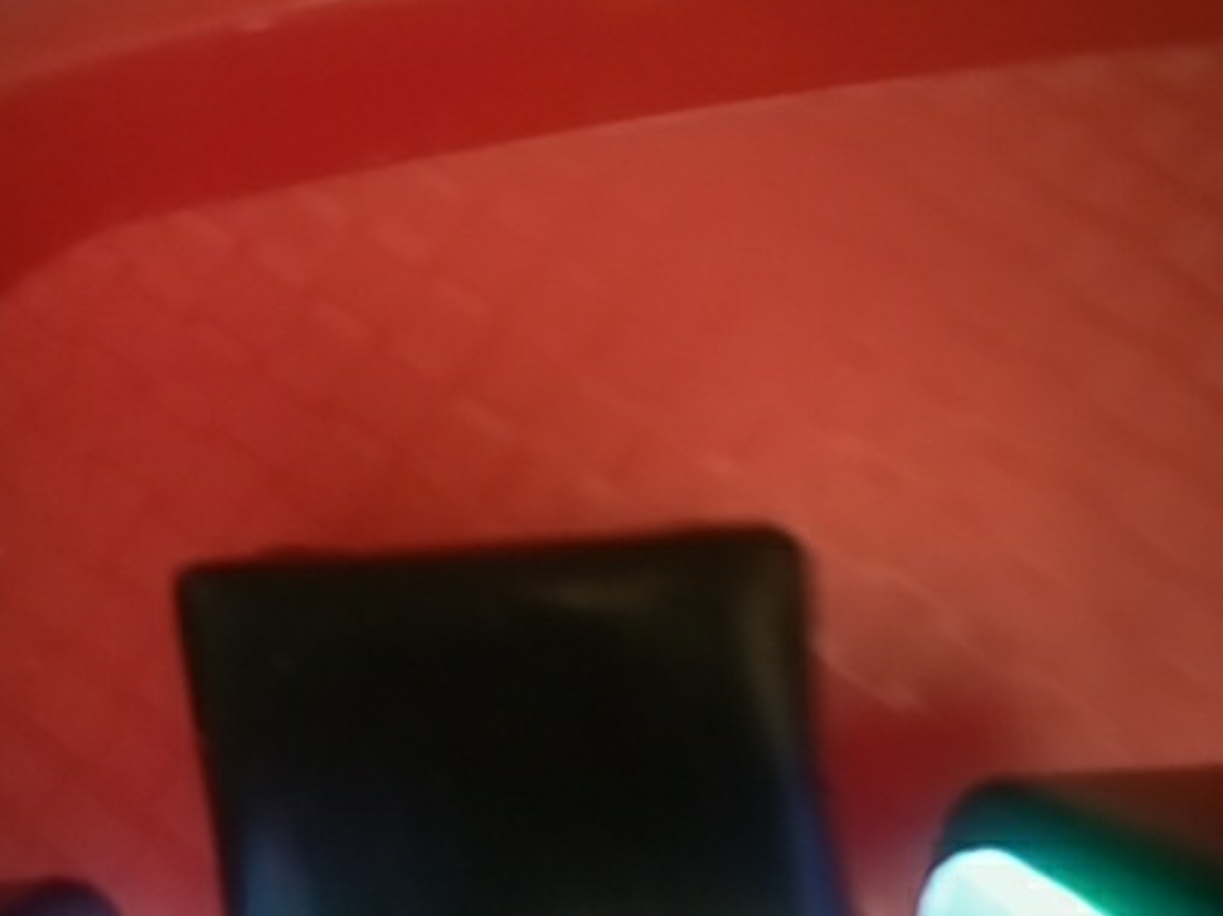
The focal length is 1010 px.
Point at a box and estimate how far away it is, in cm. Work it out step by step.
Position in the image: (517, 829)
Edge pixels: (222, 864), (819, 800)
Size in pixels = sqrt((819 - 222)^2 + (864 - 800)^2) = 600 px
Physical size ≈ 4.0 cm
Depth = focal length * physical size / size in pixels = 1010 * 4.0 / 600 = 6.7 cm
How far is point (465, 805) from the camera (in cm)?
6.7
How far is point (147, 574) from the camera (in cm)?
9.0
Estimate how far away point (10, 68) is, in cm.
8.1
